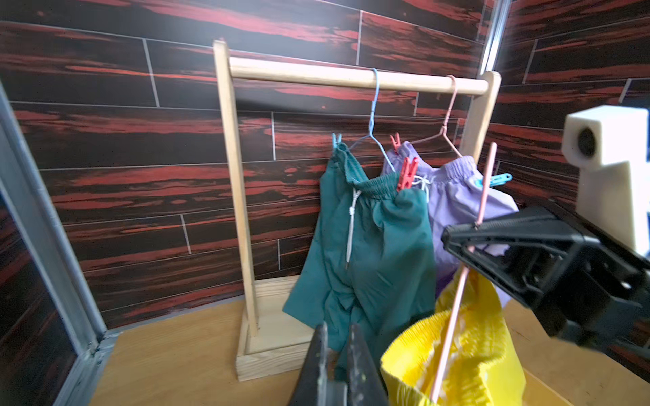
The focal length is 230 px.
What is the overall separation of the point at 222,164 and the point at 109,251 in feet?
1.007

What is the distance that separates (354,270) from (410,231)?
18.4 cm

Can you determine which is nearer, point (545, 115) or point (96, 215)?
point (96, 215)

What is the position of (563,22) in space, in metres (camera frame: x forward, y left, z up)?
(0.600, -0.607, 0.454)

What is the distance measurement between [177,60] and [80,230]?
39.3cm

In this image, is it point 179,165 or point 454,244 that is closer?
point 454,244

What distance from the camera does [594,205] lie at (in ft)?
0.539

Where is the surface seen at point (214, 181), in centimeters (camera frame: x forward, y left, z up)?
(54.9, 28.5, 5.5)

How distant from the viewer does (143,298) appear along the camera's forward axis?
0.581m

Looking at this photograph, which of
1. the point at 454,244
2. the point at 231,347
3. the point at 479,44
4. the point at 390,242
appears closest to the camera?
the point at 454,244

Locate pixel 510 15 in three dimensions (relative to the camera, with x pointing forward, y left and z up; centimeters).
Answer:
(70.6, -55.0, 55.6)

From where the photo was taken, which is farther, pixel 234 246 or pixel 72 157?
pixel 234 246

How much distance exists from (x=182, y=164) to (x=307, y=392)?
22.59 inches

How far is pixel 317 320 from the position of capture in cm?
58.0

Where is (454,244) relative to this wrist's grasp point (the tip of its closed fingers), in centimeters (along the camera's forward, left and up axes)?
(9.2, -10.0, 2.1)

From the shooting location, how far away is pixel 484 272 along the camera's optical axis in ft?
0.588

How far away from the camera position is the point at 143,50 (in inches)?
16.40

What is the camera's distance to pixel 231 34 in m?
0.457

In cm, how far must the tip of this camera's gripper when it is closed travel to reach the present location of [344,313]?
47.8

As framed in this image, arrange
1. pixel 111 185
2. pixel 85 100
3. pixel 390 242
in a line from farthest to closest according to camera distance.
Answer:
pixel 111 185
pixel 85 100
pixel 390 242

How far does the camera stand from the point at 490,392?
0.634 feet

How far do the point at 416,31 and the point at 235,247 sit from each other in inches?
29.75

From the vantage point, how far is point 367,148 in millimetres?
697

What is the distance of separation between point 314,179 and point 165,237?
0.397 m

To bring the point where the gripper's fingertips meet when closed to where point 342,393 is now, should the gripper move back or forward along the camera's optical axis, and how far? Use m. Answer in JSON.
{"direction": "back", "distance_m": 0.036}

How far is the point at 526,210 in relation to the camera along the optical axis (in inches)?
7.70

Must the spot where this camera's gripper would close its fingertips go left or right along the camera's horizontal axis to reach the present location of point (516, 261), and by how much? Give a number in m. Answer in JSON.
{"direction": "right", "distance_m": 0.148}
